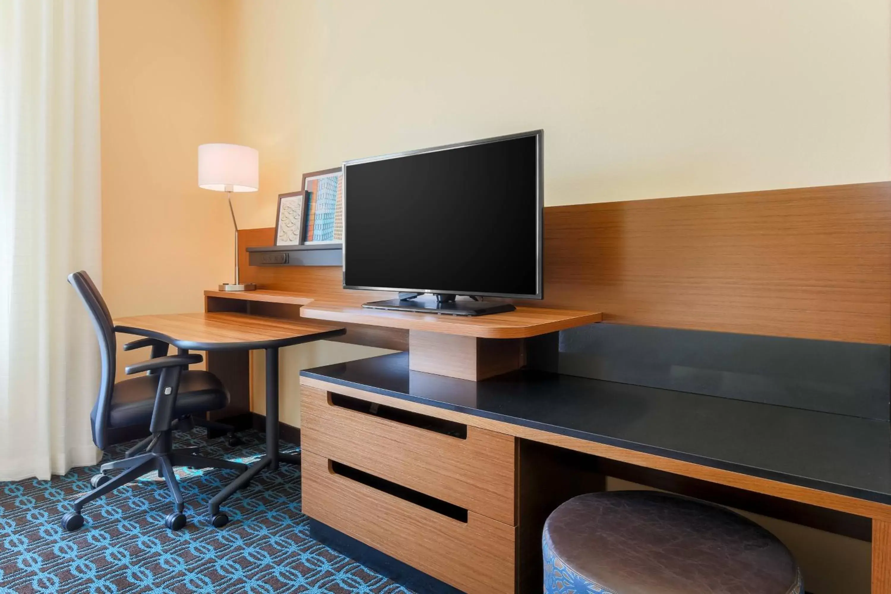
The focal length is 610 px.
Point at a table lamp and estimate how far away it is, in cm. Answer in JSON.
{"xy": [230, 180], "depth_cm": 269.5}
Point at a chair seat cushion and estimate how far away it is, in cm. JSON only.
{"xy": [146, 390], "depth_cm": 221.4}
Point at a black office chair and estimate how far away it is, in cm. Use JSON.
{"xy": [145, 408], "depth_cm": 210.4}
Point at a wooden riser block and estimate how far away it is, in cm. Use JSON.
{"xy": [463, 354], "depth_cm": 176.4}
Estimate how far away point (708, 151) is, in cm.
159.4
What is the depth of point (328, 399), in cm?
183.8
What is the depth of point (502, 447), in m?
1.450
